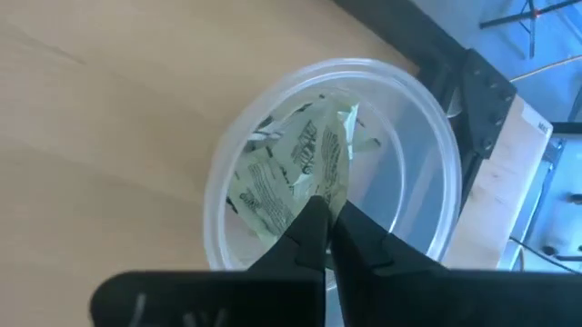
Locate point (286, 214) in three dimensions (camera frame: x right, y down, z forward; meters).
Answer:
(-0.002, 0.027, 0.148)

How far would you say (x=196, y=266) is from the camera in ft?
0.565

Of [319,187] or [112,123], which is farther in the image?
[112,123]

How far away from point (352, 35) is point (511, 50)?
1.635m

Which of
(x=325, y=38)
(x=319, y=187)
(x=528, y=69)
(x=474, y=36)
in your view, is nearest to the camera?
(x=319, y=187)

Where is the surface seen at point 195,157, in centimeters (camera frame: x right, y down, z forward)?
(-5.3, -0.2, 16.5)

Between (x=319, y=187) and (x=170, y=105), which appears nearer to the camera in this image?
(x=319, y=187)

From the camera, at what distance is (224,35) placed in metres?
0.163

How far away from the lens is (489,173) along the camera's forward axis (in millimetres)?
261

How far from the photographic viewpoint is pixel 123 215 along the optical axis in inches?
6.09

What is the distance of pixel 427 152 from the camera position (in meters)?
0.131

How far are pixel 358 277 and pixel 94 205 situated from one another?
143 mm

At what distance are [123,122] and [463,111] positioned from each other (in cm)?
21.9

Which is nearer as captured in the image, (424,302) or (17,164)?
(424,302)

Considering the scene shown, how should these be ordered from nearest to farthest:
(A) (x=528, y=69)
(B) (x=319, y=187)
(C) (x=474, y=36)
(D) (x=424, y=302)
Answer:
(D) (x=424, y=302), (B) (x=319, y=187), (C) (x=474, y=36), (A) (x=528, y=69)

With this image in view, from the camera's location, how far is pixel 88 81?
14.2cm

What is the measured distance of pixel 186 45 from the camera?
156 mm

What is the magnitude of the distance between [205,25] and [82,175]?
0.329ft

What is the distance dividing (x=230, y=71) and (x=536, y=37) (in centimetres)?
189.0

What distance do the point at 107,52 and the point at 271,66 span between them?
0.277 feet

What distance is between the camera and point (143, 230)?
15.9 cm

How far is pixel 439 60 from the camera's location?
0.658ft

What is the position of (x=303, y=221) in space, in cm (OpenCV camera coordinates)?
(0.4, 1.6, 8.0)
